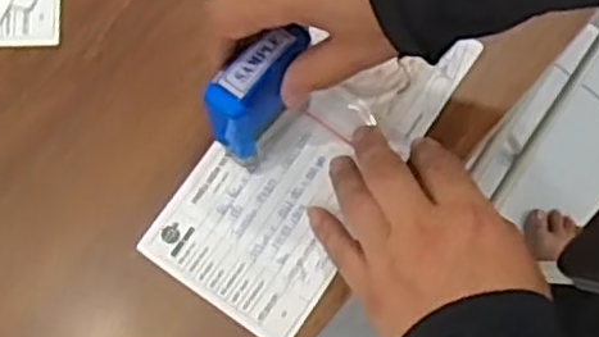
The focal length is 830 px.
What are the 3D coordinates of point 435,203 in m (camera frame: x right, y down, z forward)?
(0.066, 0.017, 0.408)

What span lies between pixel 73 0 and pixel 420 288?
0.269 meters

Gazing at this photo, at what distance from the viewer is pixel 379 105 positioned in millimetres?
471

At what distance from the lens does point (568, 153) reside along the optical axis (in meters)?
1.227

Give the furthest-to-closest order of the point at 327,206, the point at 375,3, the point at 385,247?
the point at 327,206, the point at 385,247, the point at 375,3

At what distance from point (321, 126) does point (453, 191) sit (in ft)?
0.310

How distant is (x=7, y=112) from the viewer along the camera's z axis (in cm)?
46.9

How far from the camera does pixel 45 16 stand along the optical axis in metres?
0.489

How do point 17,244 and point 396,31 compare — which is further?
point 17,244

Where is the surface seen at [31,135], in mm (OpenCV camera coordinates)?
(-151, -19, 463)

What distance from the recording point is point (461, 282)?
15.00 inches

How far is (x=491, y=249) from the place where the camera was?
0.384 meters

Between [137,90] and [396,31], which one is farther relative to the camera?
[137,90]

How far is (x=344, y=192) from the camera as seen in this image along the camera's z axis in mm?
431

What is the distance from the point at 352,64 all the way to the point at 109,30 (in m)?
0.176

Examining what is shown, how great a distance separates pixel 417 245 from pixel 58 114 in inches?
8.56

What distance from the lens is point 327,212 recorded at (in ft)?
1.474

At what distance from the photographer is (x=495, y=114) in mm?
473

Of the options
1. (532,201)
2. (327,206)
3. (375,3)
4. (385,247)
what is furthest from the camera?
(532,201)

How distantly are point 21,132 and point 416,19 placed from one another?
0.771ft

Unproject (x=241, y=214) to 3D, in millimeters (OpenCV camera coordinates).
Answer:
(-32, 26, 456)

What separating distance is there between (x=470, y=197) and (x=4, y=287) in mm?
249
